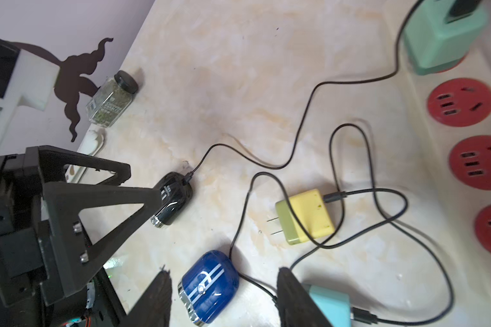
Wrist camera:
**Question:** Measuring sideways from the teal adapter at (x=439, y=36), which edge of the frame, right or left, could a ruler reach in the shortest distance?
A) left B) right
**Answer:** B) right

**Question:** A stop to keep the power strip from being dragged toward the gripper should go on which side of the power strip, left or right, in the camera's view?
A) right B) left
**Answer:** B) left

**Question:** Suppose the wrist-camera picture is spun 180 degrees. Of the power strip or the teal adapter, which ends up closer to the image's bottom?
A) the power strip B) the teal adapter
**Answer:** B) the teal adapter

